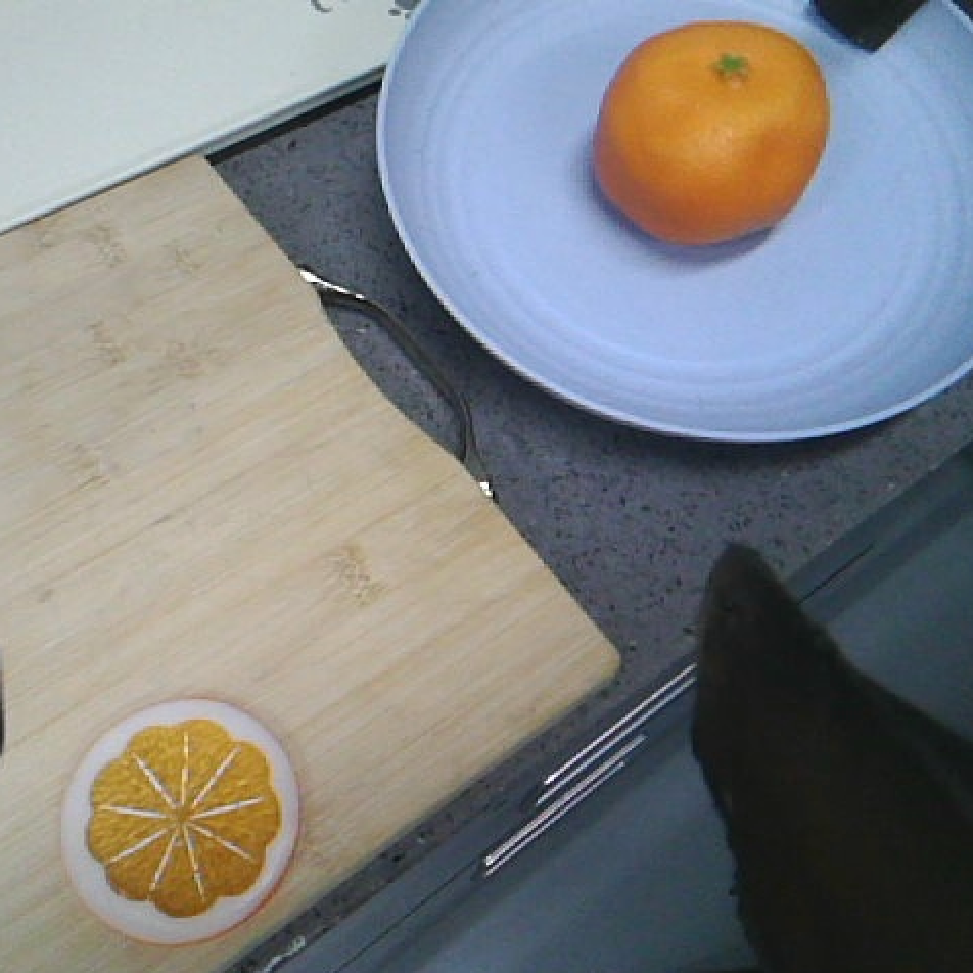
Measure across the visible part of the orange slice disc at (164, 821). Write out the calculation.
True size ~ 5.8 cm
Endpoints: (62, 821), (297, 821)
Size in the image = 297 - 62 = 235 px
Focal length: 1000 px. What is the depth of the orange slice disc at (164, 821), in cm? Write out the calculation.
Distance = focal length * true size / size in the image = 1000 * 5.8 / 235 = 24.7 cm
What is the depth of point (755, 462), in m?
0.332
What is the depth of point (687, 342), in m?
0.354
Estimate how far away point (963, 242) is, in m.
0.355
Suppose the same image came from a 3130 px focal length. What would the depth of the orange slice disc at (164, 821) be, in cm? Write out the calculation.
Distance = focal length * true size / size in the image = 3130 * 5.8 / 235 = 77.3 cm
